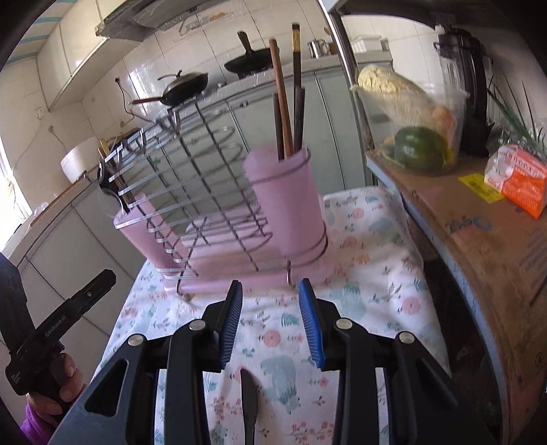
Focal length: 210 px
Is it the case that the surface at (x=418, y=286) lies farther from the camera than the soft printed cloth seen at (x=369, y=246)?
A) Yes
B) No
B
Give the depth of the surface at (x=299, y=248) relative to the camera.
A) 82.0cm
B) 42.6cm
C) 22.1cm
C
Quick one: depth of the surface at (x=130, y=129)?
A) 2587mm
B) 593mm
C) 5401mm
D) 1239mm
D
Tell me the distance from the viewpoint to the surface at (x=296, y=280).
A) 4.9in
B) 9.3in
B
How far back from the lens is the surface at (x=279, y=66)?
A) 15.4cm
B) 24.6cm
A
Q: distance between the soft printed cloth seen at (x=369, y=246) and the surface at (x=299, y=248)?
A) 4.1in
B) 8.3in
A
